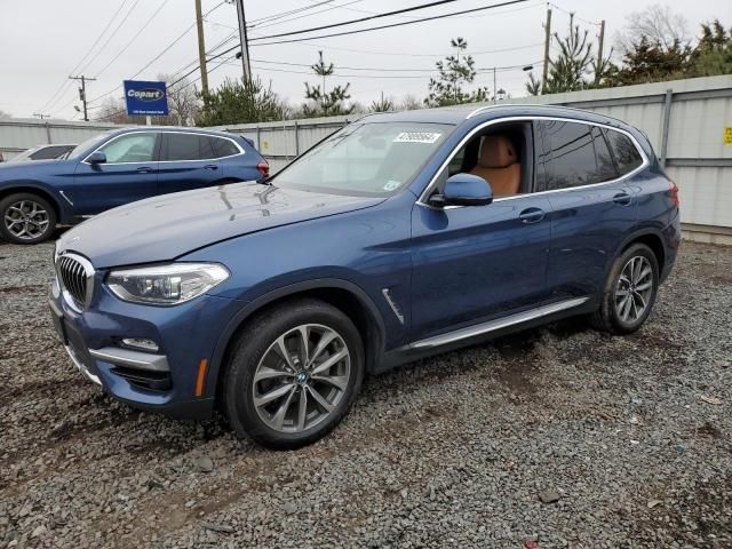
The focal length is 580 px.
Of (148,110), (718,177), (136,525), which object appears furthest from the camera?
(148,110)

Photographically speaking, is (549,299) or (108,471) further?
(549,299)

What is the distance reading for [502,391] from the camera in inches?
143

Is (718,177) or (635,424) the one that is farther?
(718,177)

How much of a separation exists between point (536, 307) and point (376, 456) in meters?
1.61

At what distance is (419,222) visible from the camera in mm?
3158

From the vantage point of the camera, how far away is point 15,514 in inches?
95.7

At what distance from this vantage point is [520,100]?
10398 mm

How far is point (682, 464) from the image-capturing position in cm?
286

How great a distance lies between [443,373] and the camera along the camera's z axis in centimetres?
389

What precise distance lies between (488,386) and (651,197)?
6.85 feet

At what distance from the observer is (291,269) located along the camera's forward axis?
8.84ft

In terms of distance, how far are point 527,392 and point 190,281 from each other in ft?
7.28

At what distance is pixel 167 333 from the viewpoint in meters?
2.48

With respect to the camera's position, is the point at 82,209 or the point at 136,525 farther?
the point at 82,209

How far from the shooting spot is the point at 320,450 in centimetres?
295

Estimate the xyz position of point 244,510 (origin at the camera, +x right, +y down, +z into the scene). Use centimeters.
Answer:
(-52, 102, 248)

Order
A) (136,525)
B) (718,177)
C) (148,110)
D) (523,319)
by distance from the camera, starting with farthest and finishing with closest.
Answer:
(148,110), (718,177), (523,319), (136,525)

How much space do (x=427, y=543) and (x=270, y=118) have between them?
22.6 m

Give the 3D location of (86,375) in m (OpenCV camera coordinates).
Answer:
(-1.38, 0.50, 2.85)

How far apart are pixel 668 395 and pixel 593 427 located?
0.75 m

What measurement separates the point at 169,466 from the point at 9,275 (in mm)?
4906

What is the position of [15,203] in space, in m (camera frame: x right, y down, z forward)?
(-4.91, -1.00, 8.08)
